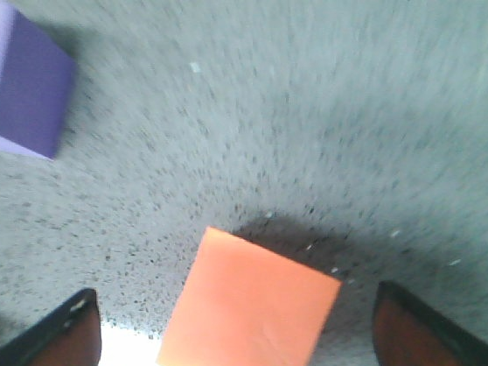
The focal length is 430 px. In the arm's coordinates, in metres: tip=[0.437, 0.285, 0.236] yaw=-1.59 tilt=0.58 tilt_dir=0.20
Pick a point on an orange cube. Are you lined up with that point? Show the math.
Orange cube: pixel (251, 311)
Going straight down, the gripper lands at: (266, 309)
Gap right in the image ≈ -0.006 m
Gap up in the image ≈ 0.000 m
Image right, in the arm's axes = (cos(yaw), sin(yaw)) = (cos(-1.59), sin(-1.59)) = (-0.019, -1.000)
Image up, in the arm's axes = (-sin(yaw), cos(yaw)) = (1.000, -0.019)
Move = gap right × image right + gap up × image up = -0.006 × (-0.019, -1.000) + 0.000 × (1.000, -0.019) = (0.000, 0.006) m
New position = tip + move = (0.437, 0.285) + (0.000, 0.006) = (0.437, 0.291) m
Distance to move = √(0.000² + 0.006²) = 0.006 m
Lined up (within 0.02 m)? 0.006 < 0.02, so yes
